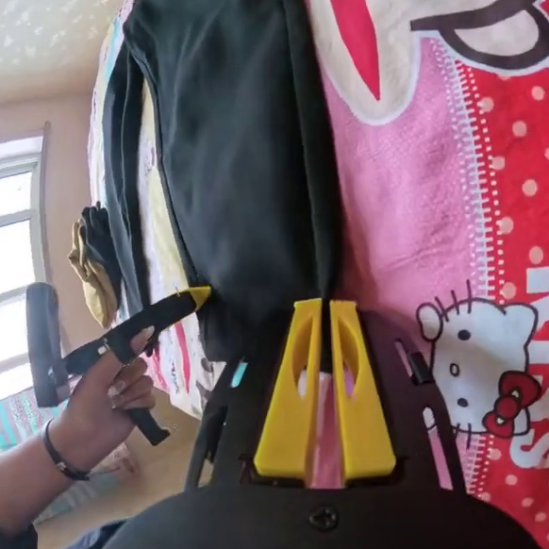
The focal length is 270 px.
line length the surface at (185, 263) to the surface at (450, 109) (centimeters)	26
closest to lens, the surface at (264, 301) or the surface at (144, 208)	surface at (264, 301)
the surface at (450, 109) camera distance (centimeters)	9
the surface at (447, 285) depth (from camera) (centimeters)	10
range to the surface at (257, 91) (centimeters)	17
the surface at (185, 263) vs the surface at (322, 273) nearer	surface at (322, 273)
